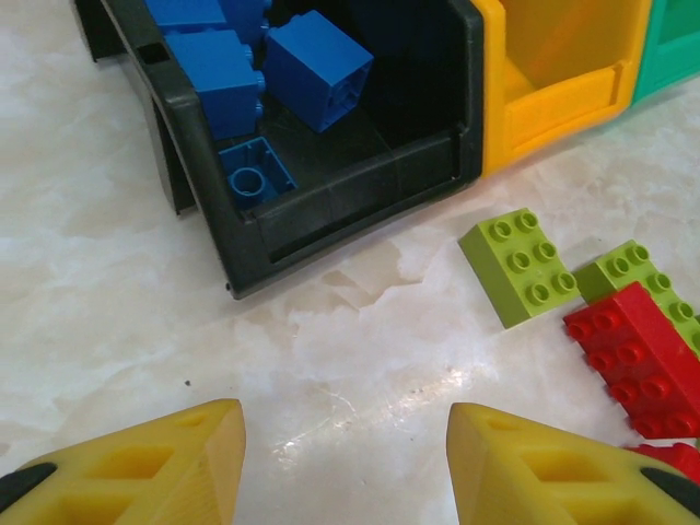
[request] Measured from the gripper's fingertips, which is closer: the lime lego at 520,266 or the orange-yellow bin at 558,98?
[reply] the lime lego
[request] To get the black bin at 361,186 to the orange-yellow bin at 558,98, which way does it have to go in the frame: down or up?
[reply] up
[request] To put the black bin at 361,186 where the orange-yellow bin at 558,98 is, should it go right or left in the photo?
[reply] right
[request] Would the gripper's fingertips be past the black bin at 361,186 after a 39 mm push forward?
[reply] no
